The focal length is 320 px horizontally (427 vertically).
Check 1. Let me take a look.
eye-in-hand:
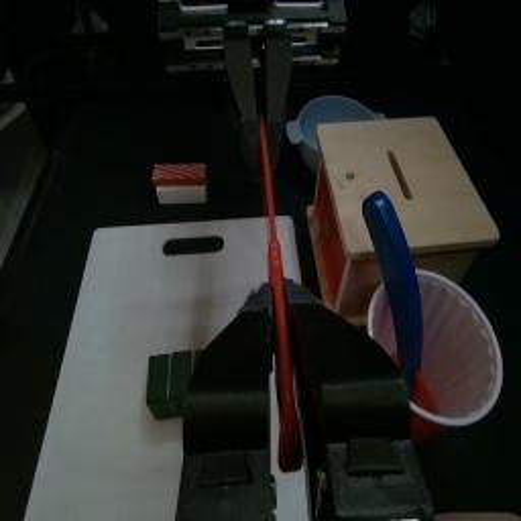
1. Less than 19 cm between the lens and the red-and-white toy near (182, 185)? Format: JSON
{"answer": false}
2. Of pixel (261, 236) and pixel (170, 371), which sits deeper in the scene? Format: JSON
{"answer": "pixel (261, 236)"}
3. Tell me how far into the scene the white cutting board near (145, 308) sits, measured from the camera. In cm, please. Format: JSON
{"answer_cm": 38}
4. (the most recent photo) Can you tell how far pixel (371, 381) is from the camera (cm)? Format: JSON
{"answer_cm": 7}
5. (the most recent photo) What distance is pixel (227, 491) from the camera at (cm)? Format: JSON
{"answer_cm": 7}
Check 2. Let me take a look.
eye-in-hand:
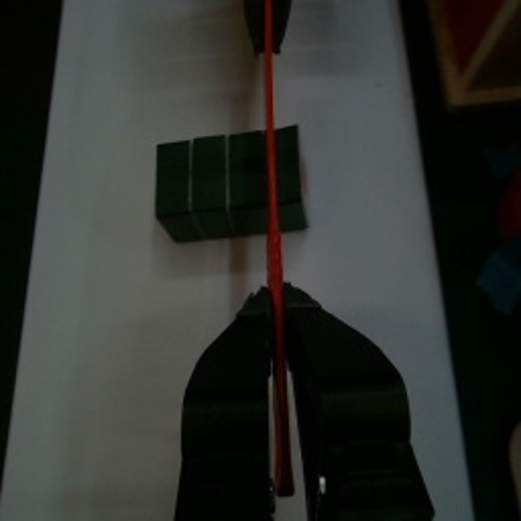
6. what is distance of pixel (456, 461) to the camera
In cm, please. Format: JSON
{"answer_cm": 17}
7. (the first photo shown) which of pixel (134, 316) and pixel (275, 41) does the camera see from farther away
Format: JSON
{"answer": "pixel (134, 316)"}
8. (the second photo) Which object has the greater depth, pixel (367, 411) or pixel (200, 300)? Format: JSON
{"answer": "pixel (200, 300)"}
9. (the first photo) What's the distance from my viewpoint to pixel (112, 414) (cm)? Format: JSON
{"answer_cm": 32}
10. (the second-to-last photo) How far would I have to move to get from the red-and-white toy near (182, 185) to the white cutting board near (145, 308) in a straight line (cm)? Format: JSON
{"answer_cm": 14}
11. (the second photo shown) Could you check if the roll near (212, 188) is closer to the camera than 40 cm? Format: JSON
{"answer": true}
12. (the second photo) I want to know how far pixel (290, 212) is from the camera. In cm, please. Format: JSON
{"answer_cm": 18}
